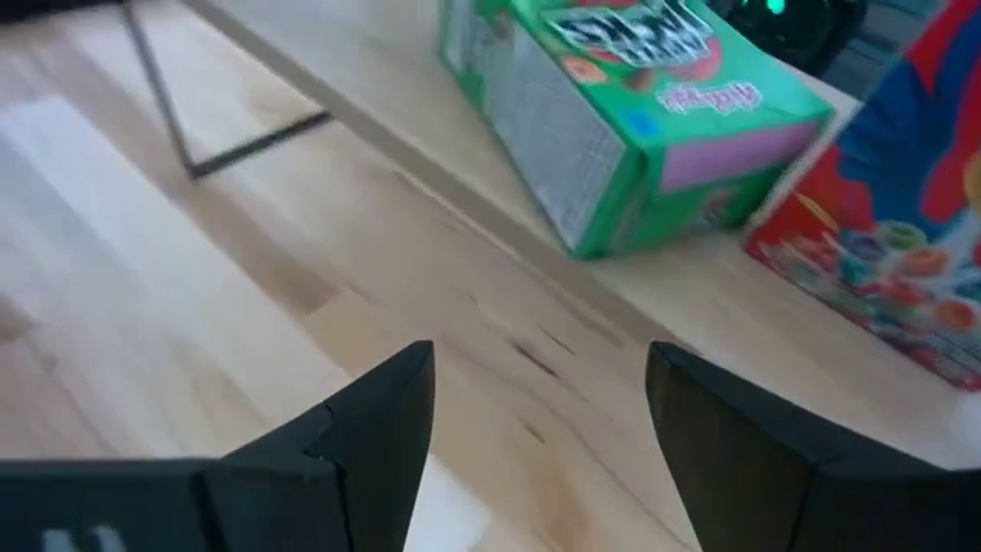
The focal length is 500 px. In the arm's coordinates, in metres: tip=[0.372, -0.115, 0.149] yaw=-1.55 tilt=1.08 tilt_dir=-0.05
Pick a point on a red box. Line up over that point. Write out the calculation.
Red box: at (869, 235)
Where the gripper would land: (473, 544)
Gap right in the image ≈ 0.090 m
Gap up in the image ≈ 0.038 m
Image right, in the arm's axes = (cos(yaw), sin(yaw)) = (cos(-1.55), sin(-1.55)) = (0.021, -1.000)
Image up, in the arm's axes = (-sin(yaw), cos(yaw)) = (1.000, 0.021)
Move = gap right × image right + gap up × image up = 0.090 × (0.021, -1.000) + 0.038 × (1.000, 0.021) = (0.040, -0.089) m
Target = tip + move = (0.372, -0.115) + (0.040, -0.089) = (0.412, -0.204) m
Length of the move = √(0.040² + (-0.089)²) = 0.098 m
Already lined up (within 0.02 m)? 0.098 ≥ 0.02, so no
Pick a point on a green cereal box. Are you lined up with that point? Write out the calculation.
Green cereal box: at (652, 120)
Where the gripper would land: (473, 544)
Gap right in the image ≈ 0.024 m
Gap up in the image ≈ 0.051 m
Image right, in the arm's axes = (cos(yaw), sin(yaw)) = (cos(-1.55), sin(-1.55)) = (0.021, -1.000)
Image up, in the arm's axes = (-sin(yaw), cos(yaw)) = (1.000, 0.021)
Move = gap right × image right + gap up × image up = 0.024 × (0.021, -1.000) + 0.051 × (1.000, 0.021) = (0.052, -0.023) m
Target = tip + move = (0.372, -0.115) + (0.052, -0.023) = (0.424, -0.138) m
Length of the move = √(0.052² + (-0.023)²) = 0.057 m
Lined up (within 0.02 m)? 0.057 ≥ 0.02, so no
